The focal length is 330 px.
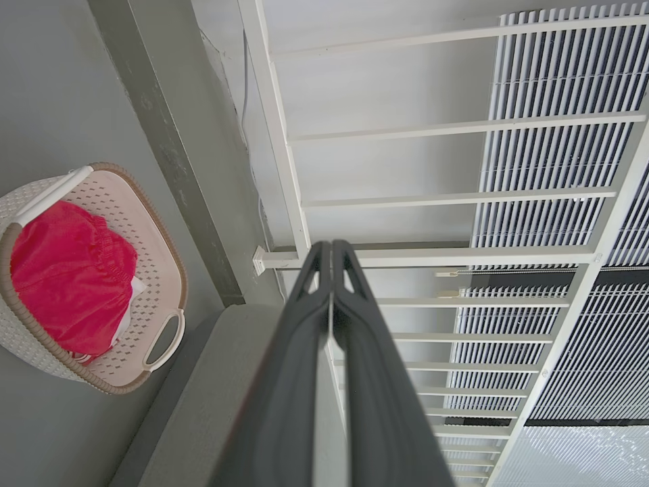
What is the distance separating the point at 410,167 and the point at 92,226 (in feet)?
2.828

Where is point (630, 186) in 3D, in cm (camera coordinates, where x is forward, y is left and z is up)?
(74.8, -71.2, 13.3)

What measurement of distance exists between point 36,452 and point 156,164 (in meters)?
0.538

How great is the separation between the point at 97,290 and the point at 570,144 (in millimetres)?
967

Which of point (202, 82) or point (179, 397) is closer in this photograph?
point (179, 397)

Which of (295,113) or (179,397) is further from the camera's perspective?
(295,113)

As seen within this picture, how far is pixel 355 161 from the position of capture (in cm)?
105.1

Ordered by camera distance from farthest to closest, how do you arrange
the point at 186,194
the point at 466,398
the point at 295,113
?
1. the point at 466,398
2. the point at 295,113
3. the point at 186,194

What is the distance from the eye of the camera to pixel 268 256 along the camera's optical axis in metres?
1.069

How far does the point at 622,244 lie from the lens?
0.954m

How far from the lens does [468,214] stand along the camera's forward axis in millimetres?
1101

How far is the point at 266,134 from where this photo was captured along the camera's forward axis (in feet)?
3.315

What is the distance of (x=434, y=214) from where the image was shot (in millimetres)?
1120

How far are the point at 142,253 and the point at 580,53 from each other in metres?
0.911

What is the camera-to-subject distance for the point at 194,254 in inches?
33.04

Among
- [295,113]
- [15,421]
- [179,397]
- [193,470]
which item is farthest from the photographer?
[295,113]

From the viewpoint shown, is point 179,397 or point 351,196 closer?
point 179,397

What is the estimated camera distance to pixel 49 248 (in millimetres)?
402

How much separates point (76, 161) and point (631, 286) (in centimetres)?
147.3

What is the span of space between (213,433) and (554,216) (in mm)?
941

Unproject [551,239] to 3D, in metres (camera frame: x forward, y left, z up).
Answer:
(0.921, -0.635, 0.011)

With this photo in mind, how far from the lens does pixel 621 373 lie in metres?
1.250

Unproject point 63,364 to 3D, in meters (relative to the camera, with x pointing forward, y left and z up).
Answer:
(0.351, 0.287, -0.133)
